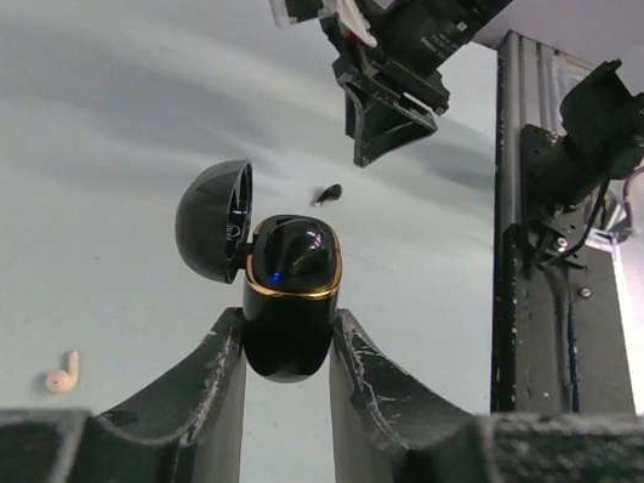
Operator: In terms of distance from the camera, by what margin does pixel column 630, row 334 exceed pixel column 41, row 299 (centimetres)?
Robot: 14.7 cm
